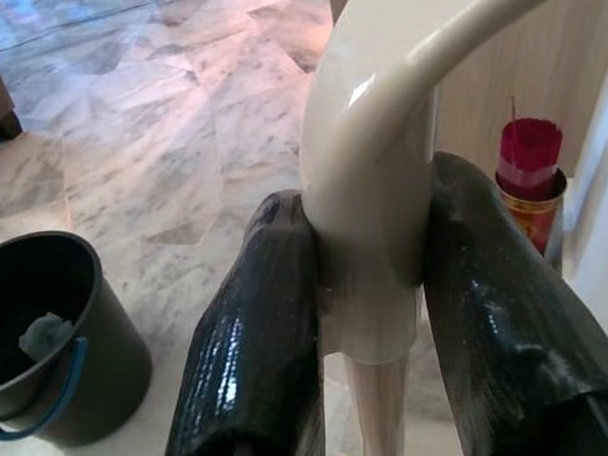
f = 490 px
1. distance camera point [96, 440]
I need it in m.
0.873 m
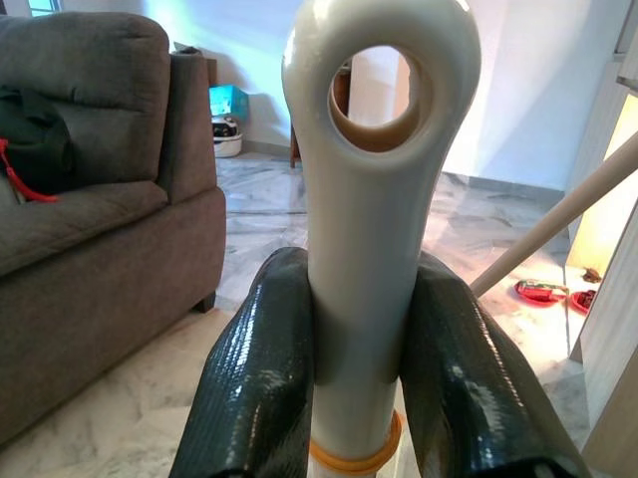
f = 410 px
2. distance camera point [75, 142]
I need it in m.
0.949 m
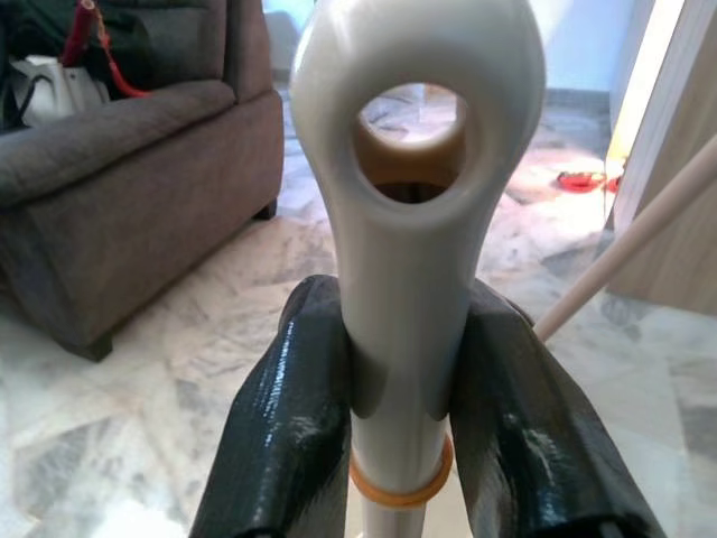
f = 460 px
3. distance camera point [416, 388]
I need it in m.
0.077 m
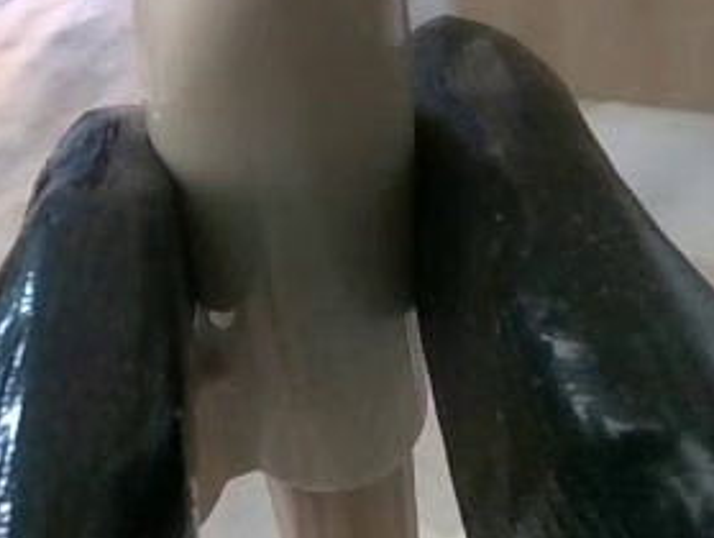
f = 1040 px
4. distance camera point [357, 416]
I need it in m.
0.104 m
